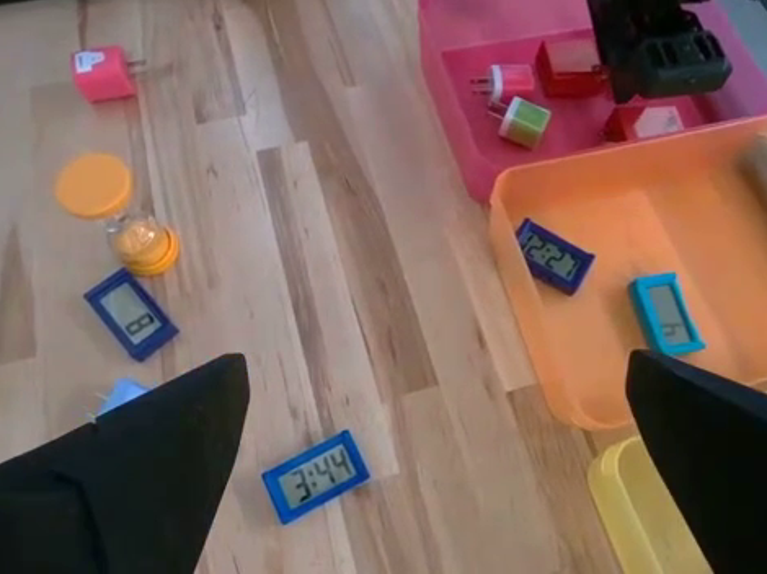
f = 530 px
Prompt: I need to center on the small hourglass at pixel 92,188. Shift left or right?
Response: Should be left.

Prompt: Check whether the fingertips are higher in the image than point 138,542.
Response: Yes.

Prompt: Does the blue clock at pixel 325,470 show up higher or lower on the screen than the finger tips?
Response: In the picture, the blue clock at pixel 325,470 appears lower than the finger tips.

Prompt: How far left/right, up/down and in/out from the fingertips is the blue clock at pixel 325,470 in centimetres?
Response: The fingertips need to go 6cm left, 18cm down and 18cm forward.

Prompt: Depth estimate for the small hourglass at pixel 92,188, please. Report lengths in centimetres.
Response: It's 31cm away.

